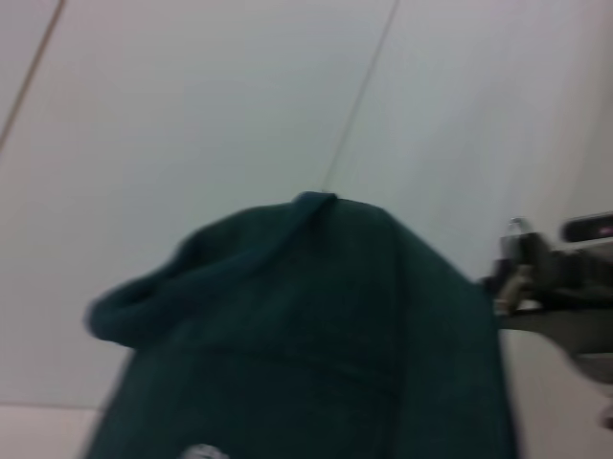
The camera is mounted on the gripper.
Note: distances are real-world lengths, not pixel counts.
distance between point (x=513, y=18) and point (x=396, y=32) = 13 in
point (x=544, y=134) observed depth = 46 in
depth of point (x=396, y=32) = 28 in
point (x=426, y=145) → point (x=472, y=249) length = 11 in
